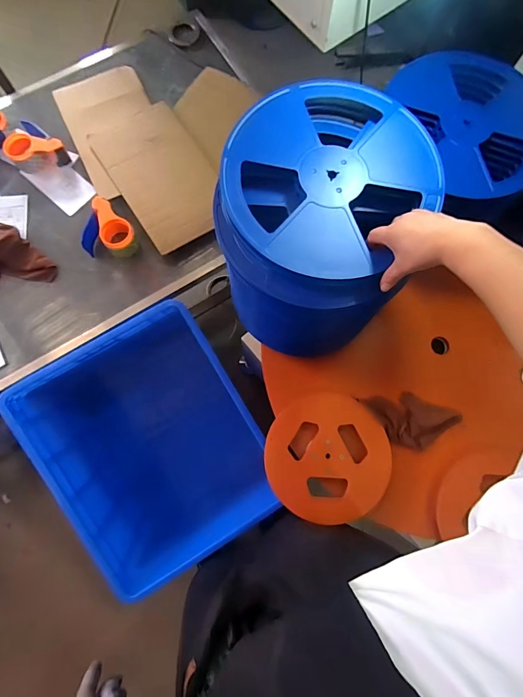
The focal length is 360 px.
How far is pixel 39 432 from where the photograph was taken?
35.28 inches

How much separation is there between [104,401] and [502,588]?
3.493 ft

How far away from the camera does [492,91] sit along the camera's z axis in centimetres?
72.0

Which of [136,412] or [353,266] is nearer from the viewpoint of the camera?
[353,266]

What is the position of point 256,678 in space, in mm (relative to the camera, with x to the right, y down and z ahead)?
(-4, 246, 270)

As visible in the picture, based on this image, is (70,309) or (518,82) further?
(70,309)

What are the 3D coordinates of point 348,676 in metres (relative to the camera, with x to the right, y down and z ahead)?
(0.056, 0.211, 0.233)

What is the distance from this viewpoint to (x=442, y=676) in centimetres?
20.3

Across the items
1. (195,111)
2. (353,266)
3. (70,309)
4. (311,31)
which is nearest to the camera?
(353,266)

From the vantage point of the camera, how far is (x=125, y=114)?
101.4 centimetres

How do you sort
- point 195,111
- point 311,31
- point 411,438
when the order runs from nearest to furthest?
1. point 311,31
2. point 411,438
3. point 195,111

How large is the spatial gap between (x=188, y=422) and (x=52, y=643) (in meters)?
1.16

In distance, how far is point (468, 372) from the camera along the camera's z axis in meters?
0.85

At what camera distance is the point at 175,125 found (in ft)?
3.40

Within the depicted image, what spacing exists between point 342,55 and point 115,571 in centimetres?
213.2

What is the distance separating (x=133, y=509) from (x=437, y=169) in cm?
111.9

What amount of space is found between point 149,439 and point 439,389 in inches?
33.94

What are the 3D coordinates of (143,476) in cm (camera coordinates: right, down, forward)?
(-36.5, 39.5, 111.8)

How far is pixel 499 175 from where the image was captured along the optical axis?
0.76 metres

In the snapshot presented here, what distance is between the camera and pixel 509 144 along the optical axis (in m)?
0.72

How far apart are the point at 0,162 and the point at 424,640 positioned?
4.384 ft

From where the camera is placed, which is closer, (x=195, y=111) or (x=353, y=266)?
(x=353, y=266)

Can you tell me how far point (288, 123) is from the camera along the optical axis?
1.794ft
